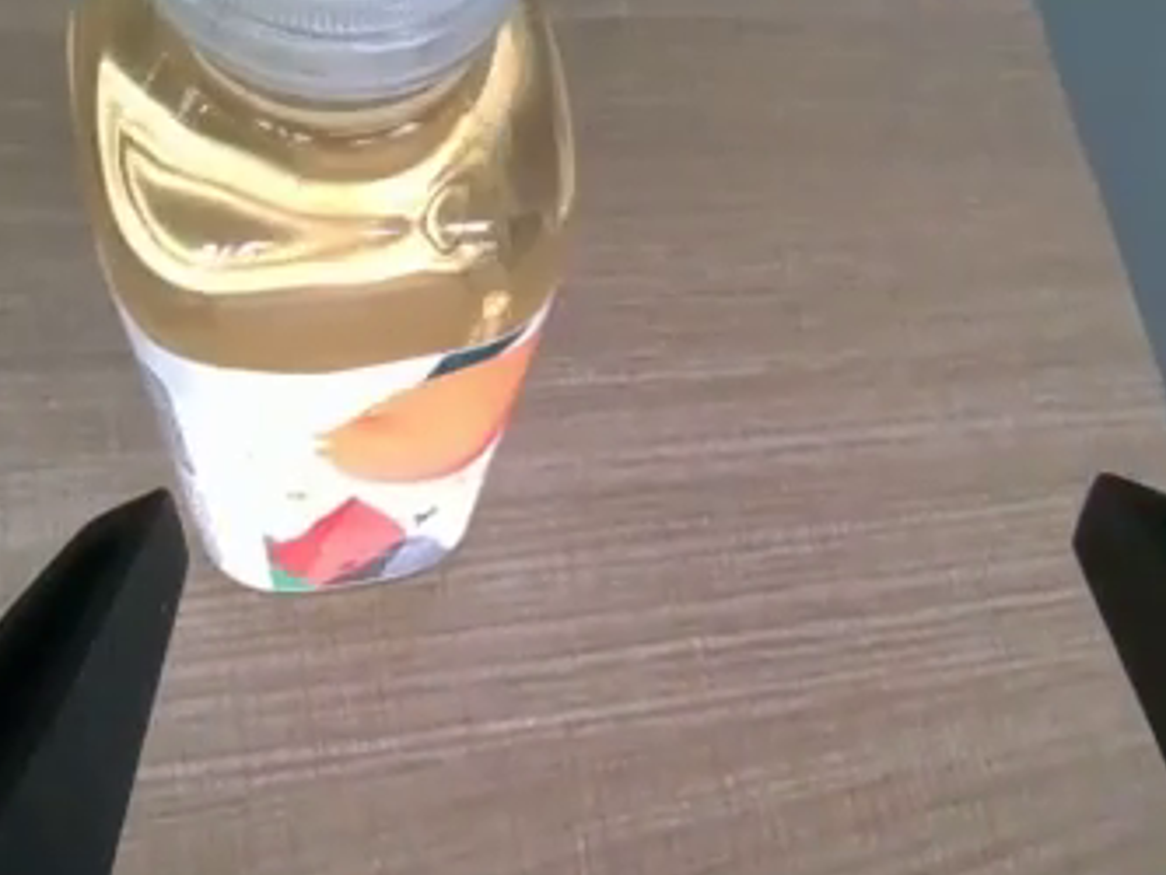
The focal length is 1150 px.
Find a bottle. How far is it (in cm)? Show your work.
Pixel: (323, 271)
Edges: (106, 273), (558, 273)
Size in pixels = 558 − 106 = 452 px
Real size ≈ 5.3 cm
Depth = focal length × real size / size in pixels = 1150 × 5.3 / 452 = 13.5 cm
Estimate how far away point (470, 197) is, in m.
0.127
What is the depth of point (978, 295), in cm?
32.0
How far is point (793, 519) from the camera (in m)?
0.290
